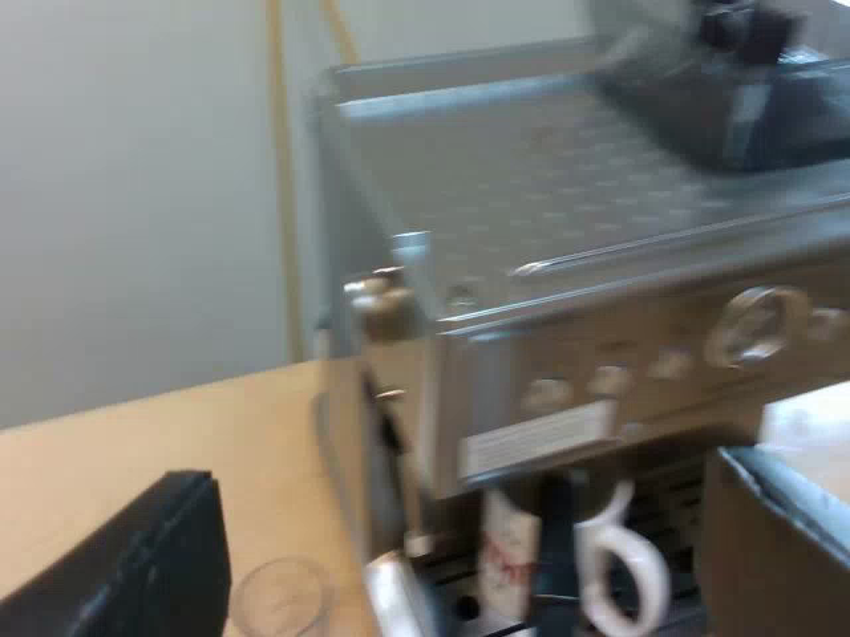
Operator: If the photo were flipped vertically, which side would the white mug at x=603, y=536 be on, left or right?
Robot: right
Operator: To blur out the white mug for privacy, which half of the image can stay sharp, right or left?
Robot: left
